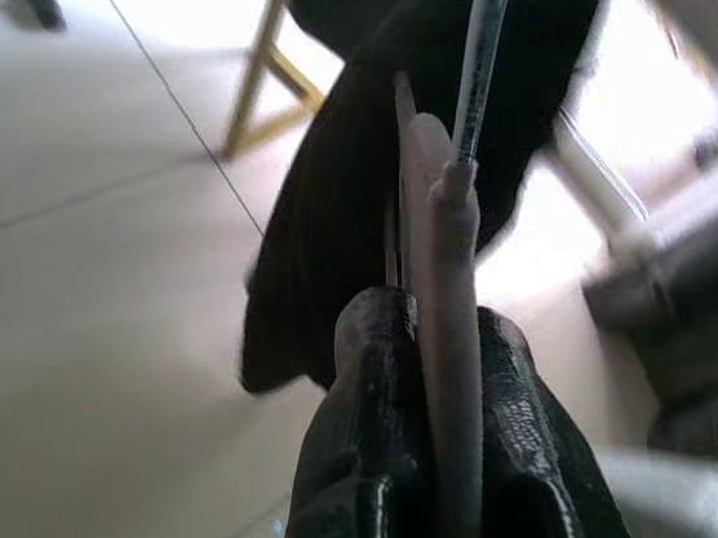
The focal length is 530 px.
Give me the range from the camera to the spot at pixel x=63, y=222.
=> The depth of the spot at pixel x=63, y=222 is 83cm.
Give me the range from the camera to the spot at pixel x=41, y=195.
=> The depth of the spot at pixel x=41, y=195 is 84cm.
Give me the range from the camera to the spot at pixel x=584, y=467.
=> The depth of the spot at pixel x=584, y=467 is 6cm.
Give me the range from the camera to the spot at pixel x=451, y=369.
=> The depth of the spot at pixel x=451, y=369 is 6cm.
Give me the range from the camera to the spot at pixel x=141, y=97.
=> The depth of the spot at pixel x=141, y=97 is 94cm.
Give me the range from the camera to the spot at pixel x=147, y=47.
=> The depth of the spot at pixel x=147, y=47 is 98cm.
